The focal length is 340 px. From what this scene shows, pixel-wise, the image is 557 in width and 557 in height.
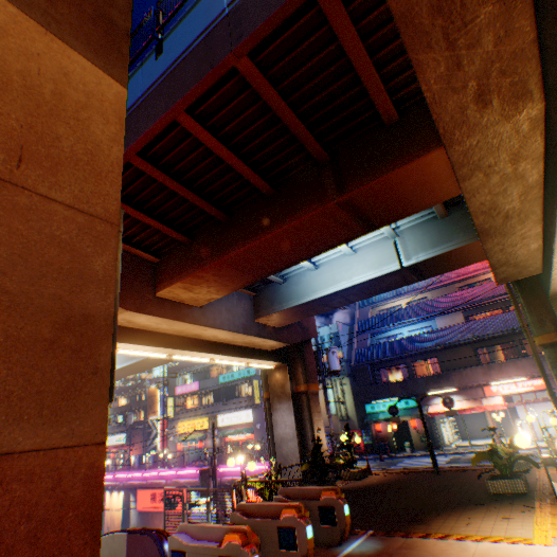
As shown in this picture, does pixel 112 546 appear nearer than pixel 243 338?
Yes

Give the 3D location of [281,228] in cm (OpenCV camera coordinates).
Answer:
(7, -133, 918)

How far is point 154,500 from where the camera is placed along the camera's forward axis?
26498 millimetres

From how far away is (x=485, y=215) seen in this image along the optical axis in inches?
320

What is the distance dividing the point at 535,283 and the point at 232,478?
2103 cm

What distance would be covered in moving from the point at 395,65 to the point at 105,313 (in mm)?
7482

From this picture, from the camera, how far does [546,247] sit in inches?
371

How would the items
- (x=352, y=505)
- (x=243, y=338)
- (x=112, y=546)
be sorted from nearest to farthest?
(x=112, y=546), (x=352, y=505), (x=243, y=338)

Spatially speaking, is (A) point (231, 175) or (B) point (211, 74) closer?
(B) point (211, 74)

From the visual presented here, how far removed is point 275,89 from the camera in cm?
734

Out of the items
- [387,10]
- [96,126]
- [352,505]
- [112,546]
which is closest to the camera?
[96,126]

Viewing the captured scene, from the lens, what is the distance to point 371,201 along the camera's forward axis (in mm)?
8503

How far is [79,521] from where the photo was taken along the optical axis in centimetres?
173

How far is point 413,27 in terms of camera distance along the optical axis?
4.57 metres

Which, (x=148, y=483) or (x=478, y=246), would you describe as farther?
(x=148, y=483)

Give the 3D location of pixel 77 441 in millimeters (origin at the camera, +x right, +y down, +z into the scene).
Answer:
(-1130, 919, 1862)

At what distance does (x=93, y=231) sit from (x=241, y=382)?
126ft

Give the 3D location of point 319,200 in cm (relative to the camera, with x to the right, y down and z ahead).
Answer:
(103, -194, 866)

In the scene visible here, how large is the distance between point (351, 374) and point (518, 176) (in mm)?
28874

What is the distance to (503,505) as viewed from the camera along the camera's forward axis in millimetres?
9296

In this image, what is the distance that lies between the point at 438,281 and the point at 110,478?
36.2m

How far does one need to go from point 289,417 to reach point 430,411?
1371 centimetres

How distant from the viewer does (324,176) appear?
28.8 feet
